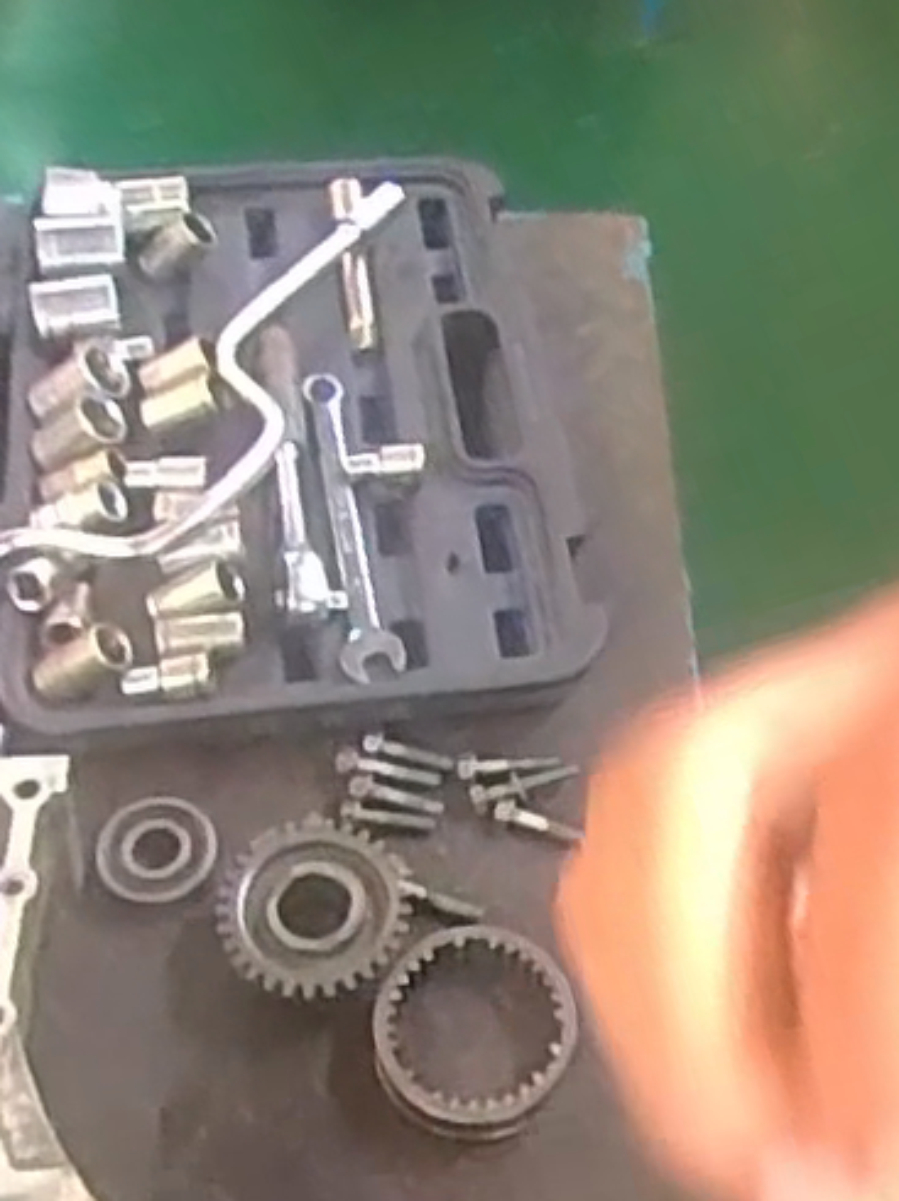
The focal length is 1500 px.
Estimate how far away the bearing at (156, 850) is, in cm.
67.0
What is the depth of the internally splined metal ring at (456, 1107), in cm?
62.1
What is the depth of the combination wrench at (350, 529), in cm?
76.6
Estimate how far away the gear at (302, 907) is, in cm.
64.7
